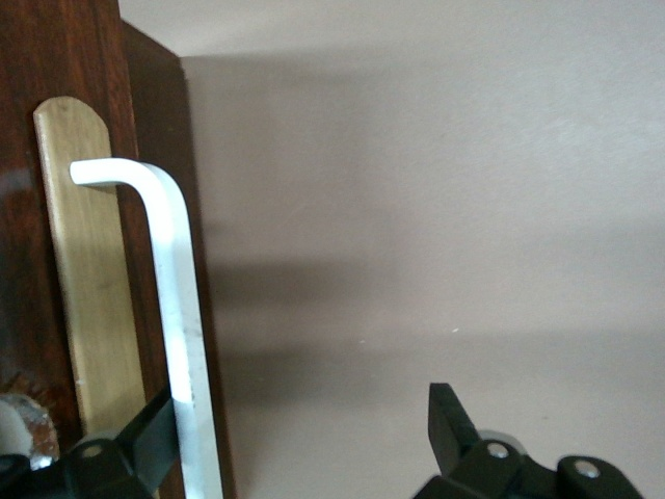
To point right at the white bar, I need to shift 4 centimeters to the left and 8 centimeters up.
